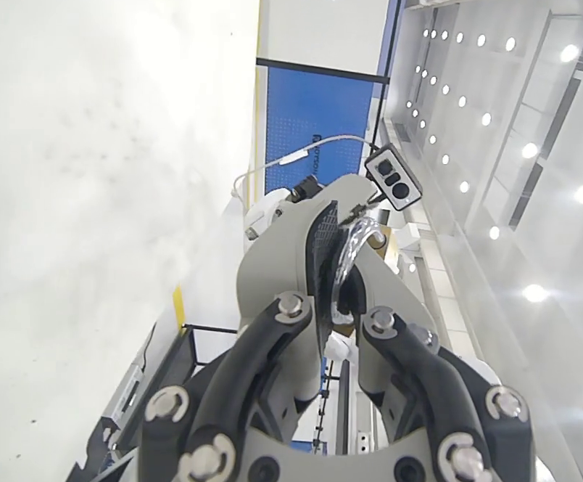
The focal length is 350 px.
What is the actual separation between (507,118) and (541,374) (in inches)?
265.43

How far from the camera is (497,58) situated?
9435mm

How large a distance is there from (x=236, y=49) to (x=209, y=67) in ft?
0.379

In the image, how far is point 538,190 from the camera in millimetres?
7765

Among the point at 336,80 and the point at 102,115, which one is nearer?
the point at 102,115

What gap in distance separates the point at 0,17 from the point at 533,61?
11.315m

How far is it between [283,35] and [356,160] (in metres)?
1.216

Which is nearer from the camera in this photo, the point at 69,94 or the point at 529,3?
the point at 69,94

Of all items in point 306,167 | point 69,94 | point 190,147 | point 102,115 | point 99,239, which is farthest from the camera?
point 306,167

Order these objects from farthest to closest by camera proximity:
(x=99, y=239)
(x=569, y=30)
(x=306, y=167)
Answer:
1. (x=569, y=30)
2. (x=306, y=167)
3. (x=99, y=239)

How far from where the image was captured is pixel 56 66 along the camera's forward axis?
0.205 metres

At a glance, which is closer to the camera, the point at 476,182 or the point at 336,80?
the point at 336,80

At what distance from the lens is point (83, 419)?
12.26 inches

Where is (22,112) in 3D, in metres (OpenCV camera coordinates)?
(-0.138, -0.066, 0.190)

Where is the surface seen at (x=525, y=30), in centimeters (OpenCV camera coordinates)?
(636.4, -579.9, 837.0)

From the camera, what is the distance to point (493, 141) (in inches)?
363.25

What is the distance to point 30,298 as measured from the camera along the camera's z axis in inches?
8.85

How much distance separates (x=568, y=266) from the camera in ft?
22.474

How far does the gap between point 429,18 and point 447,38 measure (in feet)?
2.915

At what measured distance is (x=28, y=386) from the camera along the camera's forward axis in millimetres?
238

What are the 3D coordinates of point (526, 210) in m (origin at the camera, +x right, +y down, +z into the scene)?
(6.044, -0.773, 8.139)

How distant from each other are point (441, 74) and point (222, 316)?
1182.8cm

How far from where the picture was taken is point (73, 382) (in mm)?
287
